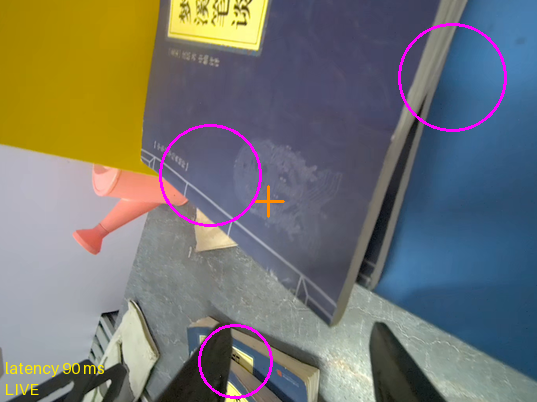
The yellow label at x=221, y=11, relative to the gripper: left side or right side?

left

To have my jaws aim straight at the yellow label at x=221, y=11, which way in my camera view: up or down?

up

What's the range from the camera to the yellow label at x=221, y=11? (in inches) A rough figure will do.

6 in

